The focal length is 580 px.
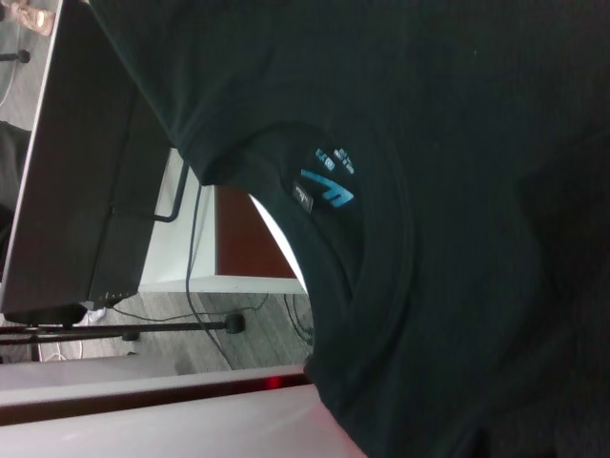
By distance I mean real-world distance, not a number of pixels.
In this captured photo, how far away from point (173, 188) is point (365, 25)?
0.51 metres

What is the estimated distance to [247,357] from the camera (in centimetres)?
144.1

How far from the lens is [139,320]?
178.5cm

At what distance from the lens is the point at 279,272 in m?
0.78

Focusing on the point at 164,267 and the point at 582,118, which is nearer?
the point at 582,118

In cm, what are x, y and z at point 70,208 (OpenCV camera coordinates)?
(-27.9, -2.5, 67.5)

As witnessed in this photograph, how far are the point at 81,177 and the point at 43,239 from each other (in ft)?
0.27

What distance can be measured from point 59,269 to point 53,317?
0.61 metres

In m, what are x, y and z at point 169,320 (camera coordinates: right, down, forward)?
(-0.414, 0.264, 1.694)

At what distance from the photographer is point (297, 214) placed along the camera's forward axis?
33.4 centimetres

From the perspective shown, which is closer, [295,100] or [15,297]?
[295,100]

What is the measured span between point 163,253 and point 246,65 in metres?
0.47

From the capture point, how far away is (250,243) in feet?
2.46

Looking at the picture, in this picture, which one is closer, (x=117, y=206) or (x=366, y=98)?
(x=366, y=98)

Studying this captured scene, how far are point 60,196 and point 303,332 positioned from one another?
0.76 m

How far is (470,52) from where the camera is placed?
27.7 cm

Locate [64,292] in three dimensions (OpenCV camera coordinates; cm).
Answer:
(-30.0, 7.6, 70.9)

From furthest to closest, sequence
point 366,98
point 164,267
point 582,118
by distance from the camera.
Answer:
point 164,267 > point 366,98 > point 582,118

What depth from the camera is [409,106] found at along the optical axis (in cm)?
29.8

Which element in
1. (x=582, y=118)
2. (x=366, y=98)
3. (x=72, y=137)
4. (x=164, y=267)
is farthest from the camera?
(x=164, y=267)

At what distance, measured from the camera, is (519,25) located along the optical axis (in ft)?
0.86

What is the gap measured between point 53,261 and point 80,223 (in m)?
0.05

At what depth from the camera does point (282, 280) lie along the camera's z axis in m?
0.80
